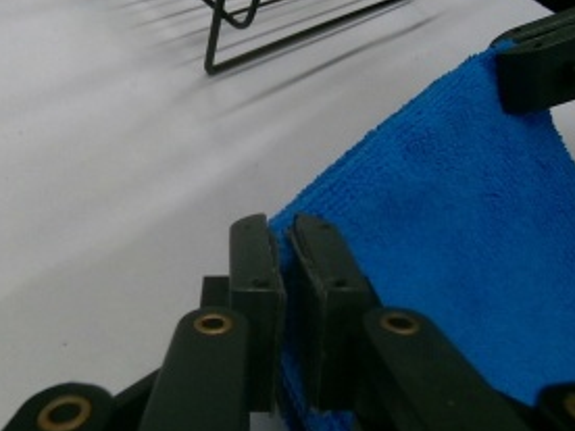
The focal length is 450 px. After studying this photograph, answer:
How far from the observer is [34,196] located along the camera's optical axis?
16.1cm

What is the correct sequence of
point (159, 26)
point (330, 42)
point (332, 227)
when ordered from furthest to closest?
point (330, 42) > point (159, 26) > point (332, 227)

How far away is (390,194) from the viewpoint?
147 millimetres

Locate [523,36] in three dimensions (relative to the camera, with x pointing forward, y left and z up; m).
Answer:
(0.172, -0.083, 0.063)

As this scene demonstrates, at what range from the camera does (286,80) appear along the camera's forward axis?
0.815 feet

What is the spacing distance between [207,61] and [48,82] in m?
0.075

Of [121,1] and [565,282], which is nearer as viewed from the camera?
[565,282]

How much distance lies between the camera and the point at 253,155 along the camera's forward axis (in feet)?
0.683

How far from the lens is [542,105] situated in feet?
0.545

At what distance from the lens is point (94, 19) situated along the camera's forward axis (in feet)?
0.753

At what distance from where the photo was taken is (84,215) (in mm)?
164

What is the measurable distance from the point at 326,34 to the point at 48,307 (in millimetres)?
228

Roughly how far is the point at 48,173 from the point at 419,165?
0.138 metres

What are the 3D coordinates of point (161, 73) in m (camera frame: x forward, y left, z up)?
(0.221, 0.063, 0.071)

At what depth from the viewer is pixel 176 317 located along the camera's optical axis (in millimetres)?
153

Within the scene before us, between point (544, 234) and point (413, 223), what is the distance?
0.203 feet

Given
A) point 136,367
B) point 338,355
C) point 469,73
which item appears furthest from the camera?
point 469,73

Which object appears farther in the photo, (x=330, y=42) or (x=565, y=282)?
(x=330, y=42)

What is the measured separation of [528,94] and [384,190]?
0.065 metres

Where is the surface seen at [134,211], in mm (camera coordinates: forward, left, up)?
(172, 60, 2)

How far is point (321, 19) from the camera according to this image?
0.294m

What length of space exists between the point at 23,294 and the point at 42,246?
0.062 ft

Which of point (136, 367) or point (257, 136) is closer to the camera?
point (136, 367)
